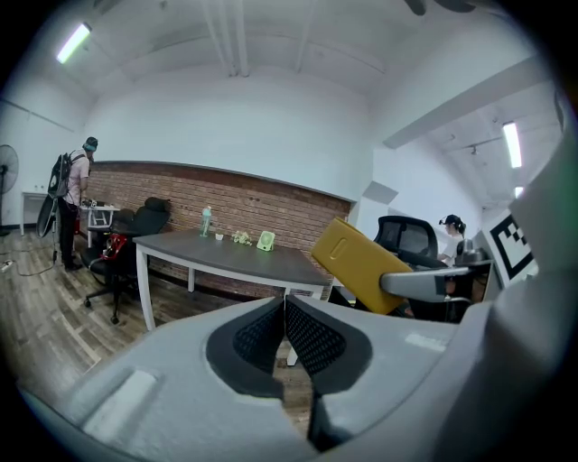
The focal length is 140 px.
### How far back from the lens is the calculator @ (359, 264)?
A) 0.10 m
B) 0.06 m
C) 0.18 m
C

### Checking: how far is the surface at (304, 171) from my camera right now?
A) 0.91 m
B) 0.61 m
C) 0.41 m
D) 1.35 m
D

### Distance from camera: which is greater, the surface at (232, 133) or the surface at (209, 293)?
A) the surface at (232, 133)
B) the surface at (209, 293)
B

### What distance separates the surface at (372, 152) from the camera?
A) 1.26 m
B) 1.77 m
C) 0.89 m
D) 2.50 m
A

